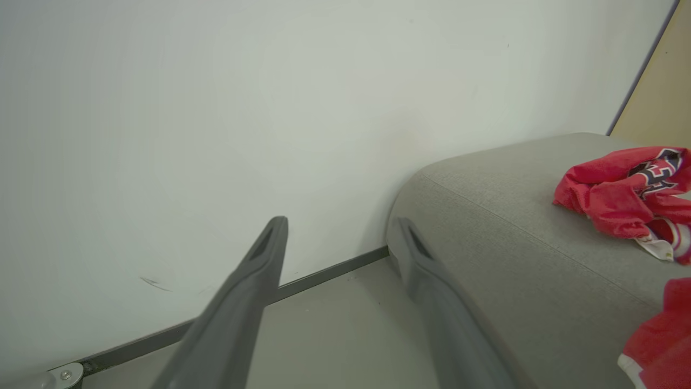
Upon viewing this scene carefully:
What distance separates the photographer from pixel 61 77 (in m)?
0.282

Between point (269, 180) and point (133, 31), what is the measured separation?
0.902 ft

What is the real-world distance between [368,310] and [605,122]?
1.541 metres

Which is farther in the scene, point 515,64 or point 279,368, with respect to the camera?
point 515,64

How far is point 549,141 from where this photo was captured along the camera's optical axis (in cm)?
83.2

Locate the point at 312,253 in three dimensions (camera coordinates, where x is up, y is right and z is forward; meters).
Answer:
(-0.155, -0.076, 0.631)

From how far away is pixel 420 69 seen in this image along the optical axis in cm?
53.7

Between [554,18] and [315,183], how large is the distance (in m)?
0.775

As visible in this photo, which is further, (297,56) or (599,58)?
(599,58)

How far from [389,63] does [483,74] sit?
11.50 inches

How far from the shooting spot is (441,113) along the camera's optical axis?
62.7cm

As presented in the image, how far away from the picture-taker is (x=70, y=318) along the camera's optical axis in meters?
0.405

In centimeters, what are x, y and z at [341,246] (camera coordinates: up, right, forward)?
(-14.7, -0.8, 67.5)

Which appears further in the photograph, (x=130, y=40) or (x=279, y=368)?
(x=279, y=368)

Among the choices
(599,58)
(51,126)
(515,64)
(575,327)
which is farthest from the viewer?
(599,58)

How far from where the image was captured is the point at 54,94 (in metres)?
0.286

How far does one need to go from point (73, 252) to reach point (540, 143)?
1097 millimetres

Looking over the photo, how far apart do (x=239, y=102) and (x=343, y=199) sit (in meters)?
0.298

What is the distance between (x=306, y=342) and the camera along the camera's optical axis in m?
0.558

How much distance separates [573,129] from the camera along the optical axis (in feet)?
3.596

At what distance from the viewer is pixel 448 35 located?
533 mm

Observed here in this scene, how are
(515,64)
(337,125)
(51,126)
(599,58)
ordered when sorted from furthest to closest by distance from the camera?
(599,58)
(515,64)
(337,125)
(51,126)

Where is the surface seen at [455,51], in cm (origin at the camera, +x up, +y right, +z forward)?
(29.2, 23.4, 55.8)
